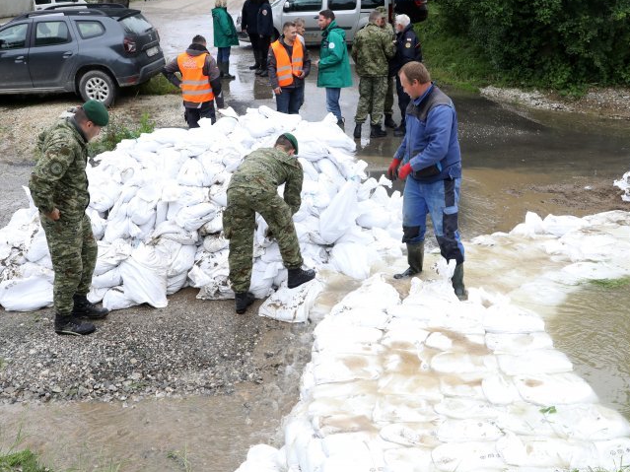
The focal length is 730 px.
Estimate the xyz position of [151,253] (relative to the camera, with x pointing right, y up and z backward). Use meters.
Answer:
(-1.35, -0.15, -6.08)

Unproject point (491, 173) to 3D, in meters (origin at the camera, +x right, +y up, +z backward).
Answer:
(2.18, 0.77, -8.99)

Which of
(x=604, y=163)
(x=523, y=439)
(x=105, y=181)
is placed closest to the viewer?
(x=523, y=439)

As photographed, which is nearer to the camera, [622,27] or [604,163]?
[604,163]

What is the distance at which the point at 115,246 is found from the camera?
20.5ft

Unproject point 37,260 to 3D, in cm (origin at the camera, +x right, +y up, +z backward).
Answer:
(-232, -21, -618)

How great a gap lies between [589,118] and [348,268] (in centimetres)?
750

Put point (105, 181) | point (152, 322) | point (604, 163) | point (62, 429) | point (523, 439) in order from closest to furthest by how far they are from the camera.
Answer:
point (523, 439)
point (62, 429)
point (152, 322)
point (105, 181)
point (604, 163)

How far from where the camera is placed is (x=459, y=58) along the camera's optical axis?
47.9 feet

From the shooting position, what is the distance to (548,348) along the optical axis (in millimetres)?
4767

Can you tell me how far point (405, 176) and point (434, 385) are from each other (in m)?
1.69

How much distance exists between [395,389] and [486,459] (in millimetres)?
797

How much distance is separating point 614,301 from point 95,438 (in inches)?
152

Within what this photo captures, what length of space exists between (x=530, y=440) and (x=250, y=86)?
1041 cm

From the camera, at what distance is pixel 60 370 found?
5.05m

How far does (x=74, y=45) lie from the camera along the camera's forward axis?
11396 mm

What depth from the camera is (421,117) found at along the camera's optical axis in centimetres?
539

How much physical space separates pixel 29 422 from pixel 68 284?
1.16 meters

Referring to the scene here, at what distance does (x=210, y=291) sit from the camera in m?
5.98

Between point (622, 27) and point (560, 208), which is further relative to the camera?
point (622, 27)

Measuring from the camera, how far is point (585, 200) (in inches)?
317

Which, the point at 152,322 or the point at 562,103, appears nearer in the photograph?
the point at 152,322

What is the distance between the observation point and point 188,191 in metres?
6.40
